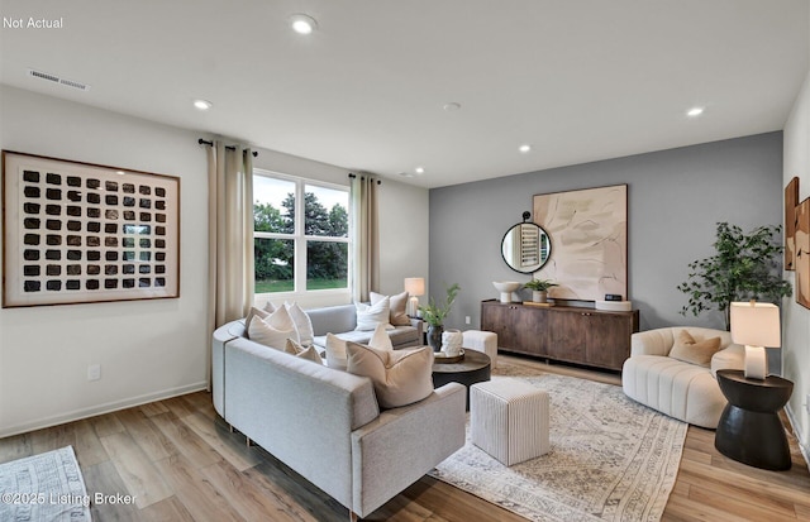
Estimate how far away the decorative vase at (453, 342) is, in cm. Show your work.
Edge pixels: (452, 331), (452, 356)
Actual span ≈ 24.9 cm
Apparent span = 356 - 331 = 25 px
Focal length ≈ 370 px
Distance from the camera = focal length * actual span / apparent span = 370 * 24.9 / 25 = 368.5 cm
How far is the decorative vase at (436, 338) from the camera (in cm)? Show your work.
Edge pixels: (438, 324), (434, 352)
Actual span ≈ 30.2 cm
Apparent span = sqrt((438 - 434)^2 + (352 - 324)^2) = 28 px
Distance from the camera = focal length * actual span / apparent span = 370 * 30.2 / 28 = 399.1 cm
